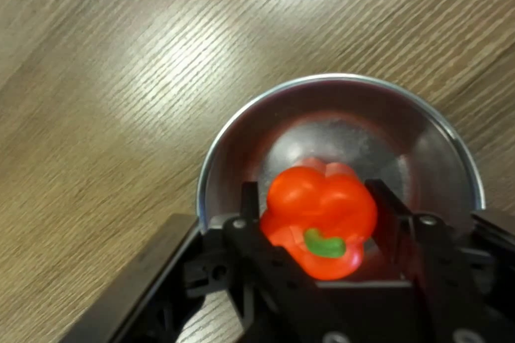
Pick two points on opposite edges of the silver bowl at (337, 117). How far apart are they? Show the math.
Actual span ≈ 11.1 cm
Opposite edges: (208, 151), (469, 153)
Apparent span = √((469 − 208)² + (153 − 151)²) = 261 px
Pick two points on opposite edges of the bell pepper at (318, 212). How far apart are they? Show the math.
Actual span ≈ 4.5 cm
Opposite edges: (276, 176), (363, 250)
Apparent span = √((363 − 276)² + (250 − 176)²) = 114 px
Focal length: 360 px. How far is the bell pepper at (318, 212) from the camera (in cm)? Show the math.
Distance from the camera = focal length × actual span / apparent span = 360 × 4.5 / 114 = 14.2 cm
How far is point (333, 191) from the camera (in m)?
0.143
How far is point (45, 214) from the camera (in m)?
0.243
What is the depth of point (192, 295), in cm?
11.7
